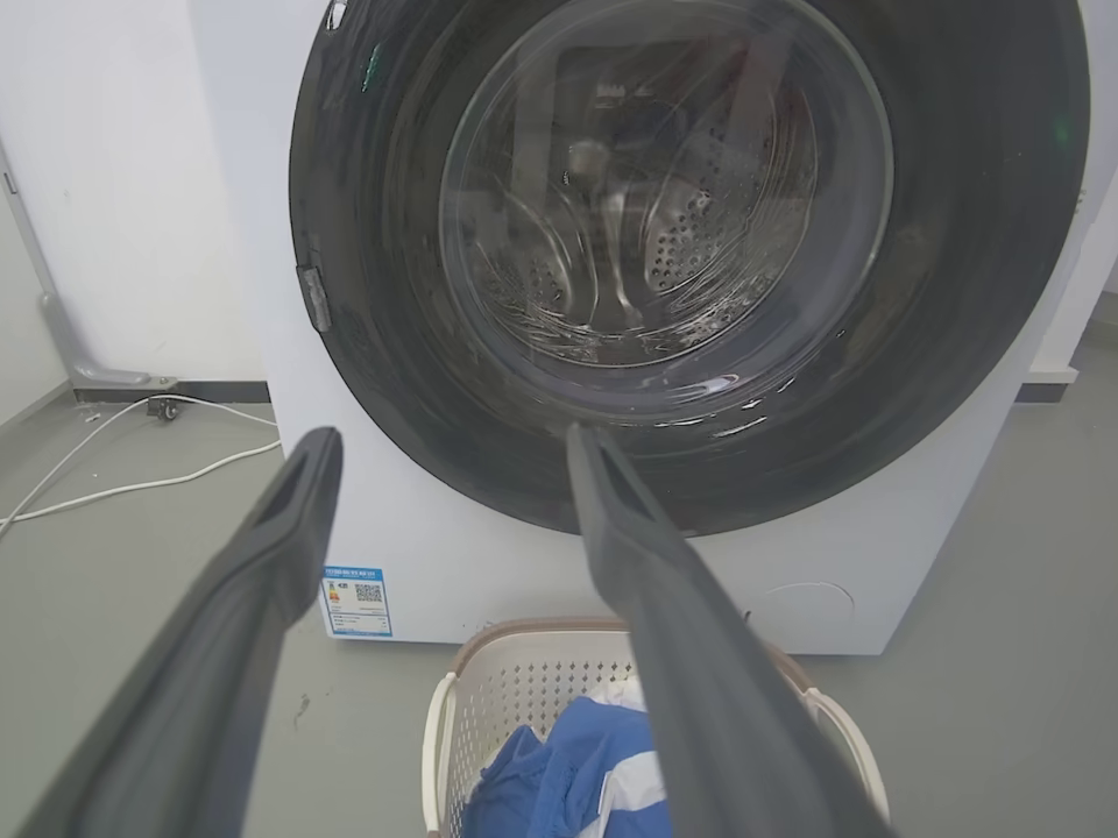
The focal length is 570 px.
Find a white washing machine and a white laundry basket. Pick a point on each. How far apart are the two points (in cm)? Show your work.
White washing machine: at (663, 219), depth ≈ 42.9 cm
White laundry basket: at (533, 661), depth ≈ 51.9 cm
Gap across the image ≈ 38.7 cm
Depth gap = 51.9 − 42.9 = 9.0 cm
Straight-line distance = √(gap across the image² + depth gap²) = √(38.7² + 9.0²) = 39.7 cm
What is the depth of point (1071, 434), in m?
0.962
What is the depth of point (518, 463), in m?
0.458
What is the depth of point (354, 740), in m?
0.568
